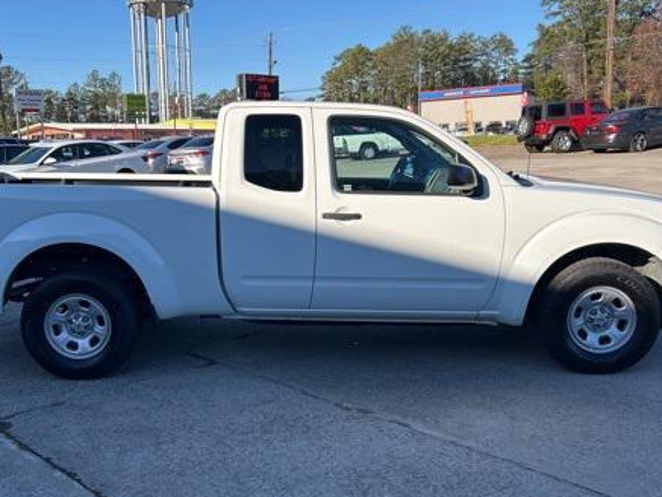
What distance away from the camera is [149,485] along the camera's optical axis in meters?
3.66

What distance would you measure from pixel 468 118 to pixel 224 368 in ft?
194

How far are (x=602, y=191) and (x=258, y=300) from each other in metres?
2.60

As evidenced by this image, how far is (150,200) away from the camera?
500cm

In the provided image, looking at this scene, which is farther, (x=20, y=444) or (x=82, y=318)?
(x=82, y=318)

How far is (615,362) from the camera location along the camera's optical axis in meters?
5.34

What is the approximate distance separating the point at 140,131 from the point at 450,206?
73939mm

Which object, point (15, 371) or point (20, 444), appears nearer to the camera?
point (20, 444)

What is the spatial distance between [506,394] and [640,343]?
1.10m

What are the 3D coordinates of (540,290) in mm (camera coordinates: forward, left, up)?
(5381, -1496, -300)

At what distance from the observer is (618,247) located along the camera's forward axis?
17.8 feet

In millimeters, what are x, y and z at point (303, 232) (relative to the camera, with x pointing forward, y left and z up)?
(5069, 190, 109)

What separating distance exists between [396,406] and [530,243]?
1493mm

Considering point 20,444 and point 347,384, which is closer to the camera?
point 20,444

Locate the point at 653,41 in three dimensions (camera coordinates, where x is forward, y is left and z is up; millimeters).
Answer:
(60379, -25630, 16468)

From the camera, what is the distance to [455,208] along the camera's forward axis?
512 cm

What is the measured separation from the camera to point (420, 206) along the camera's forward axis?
5.10 metres

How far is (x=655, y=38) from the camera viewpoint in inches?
2370

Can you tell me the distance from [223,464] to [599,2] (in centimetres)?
8646

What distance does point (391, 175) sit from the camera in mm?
5258

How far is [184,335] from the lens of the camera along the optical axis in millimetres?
6443
